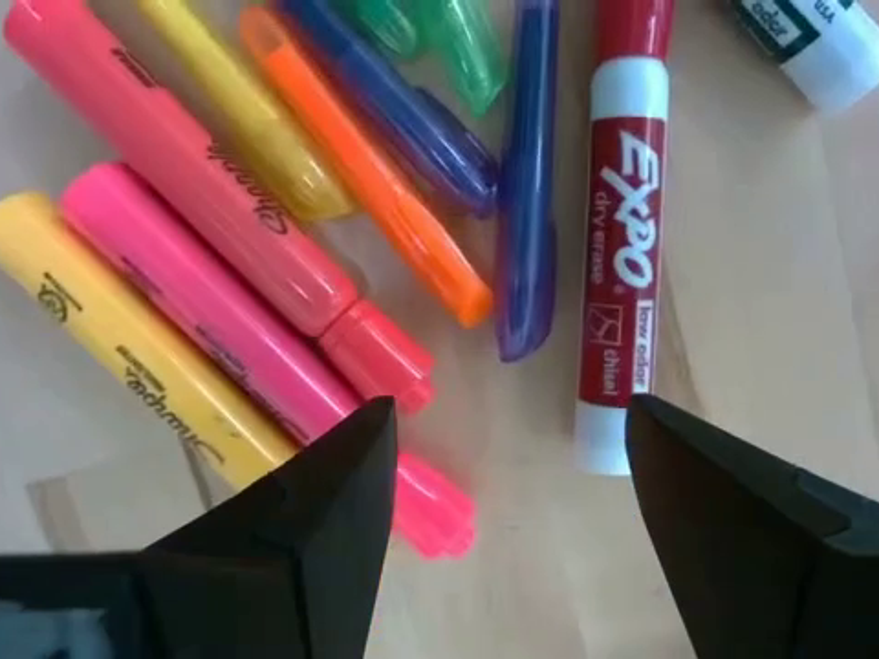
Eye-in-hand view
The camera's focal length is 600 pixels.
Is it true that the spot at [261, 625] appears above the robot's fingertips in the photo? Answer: No.
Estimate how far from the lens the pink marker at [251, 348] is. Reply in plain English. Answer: Around 0.134m.
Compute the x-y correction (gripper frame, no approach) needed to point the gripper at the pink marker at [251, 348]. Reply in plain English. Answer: The offset is 0.059m to the left and 0.004m up.
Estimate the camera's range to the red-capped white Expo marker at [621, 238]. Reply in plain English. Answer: Maybe 0.132m.
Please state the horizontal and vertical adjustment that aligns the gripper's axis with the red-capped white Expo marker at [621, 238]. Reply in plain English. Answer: The sideways and vertical offset from the gripper's axis to the red-capped white Expo marker at [621, 238] is 0.024m to the right and 0.027m up.
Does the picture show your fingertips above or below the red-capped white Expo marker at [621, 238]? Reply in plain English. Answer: In the picture, the fingertips are below the red-capped white Expo marker at [621, 238].
